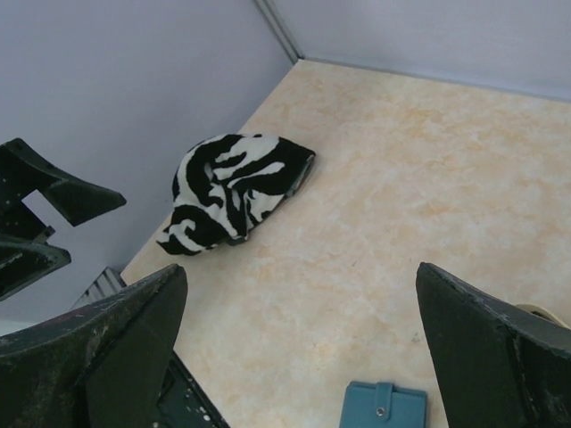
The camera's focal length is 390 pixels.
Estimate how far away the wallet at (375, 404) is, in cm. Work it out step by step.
Actual span: about 10.5 cm
Opposite edges: (343, 404), (426, 404)
Span in the image = 426 - 343 = 83 px
Depth = focal length * actual span / span in the image = 390 * 10.5 / 83 = 49.3 cm
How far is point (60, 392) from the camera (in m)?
0.072
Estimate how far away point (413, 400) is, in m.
0.467
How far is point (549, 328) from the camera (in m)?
0.087
